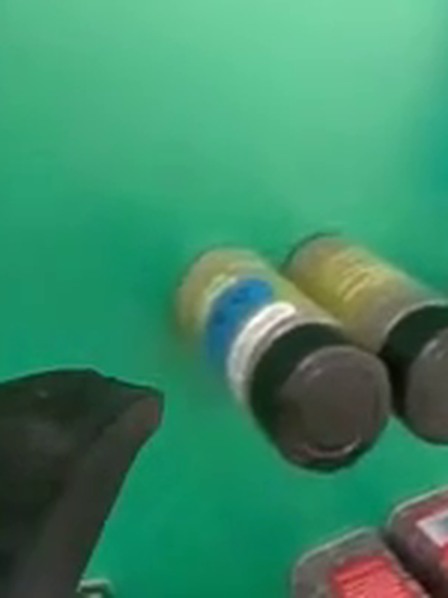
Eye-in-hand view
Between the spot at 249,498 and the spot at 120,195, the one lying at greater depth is the spot at 249,498.
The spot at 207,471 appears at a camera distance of 450 mm.
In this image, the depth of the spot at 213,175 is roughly 401 mm.
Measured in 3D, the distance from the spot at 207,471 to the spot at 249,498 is 26 mm.
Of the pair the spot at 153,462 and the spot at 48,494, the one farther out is the spot at 153,462.
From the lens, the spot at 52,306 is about 398 mm away.
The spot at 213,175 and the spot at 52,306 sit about 82 mm from each other.
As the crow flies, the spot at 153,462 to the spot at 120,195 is 118 mm.
